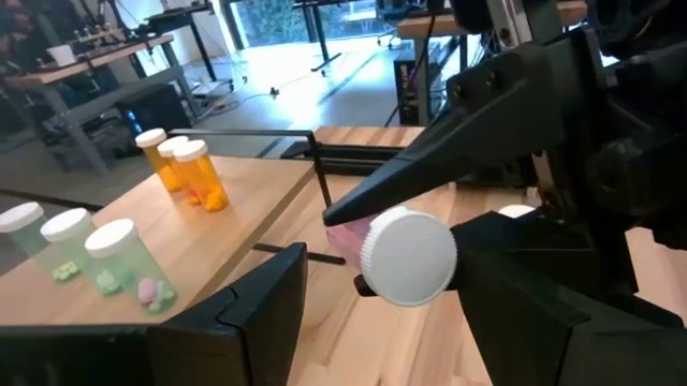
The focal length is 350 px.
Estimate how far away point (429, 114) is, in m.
1.852
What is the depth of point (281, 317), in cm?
7.9
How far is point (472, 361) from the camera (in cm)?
30.8
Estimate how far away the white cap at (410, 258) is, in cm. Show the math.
Real size ≈ 2.7 cm
Edges: (362, 242), (453, 273)
Size in pixels = √((453 − 362)² + (273 − 242)²) = 96 px
Depth = focal length × real size ÷ size in pixels = 350 × 2.7 ÷ 96 = 9.8 cm
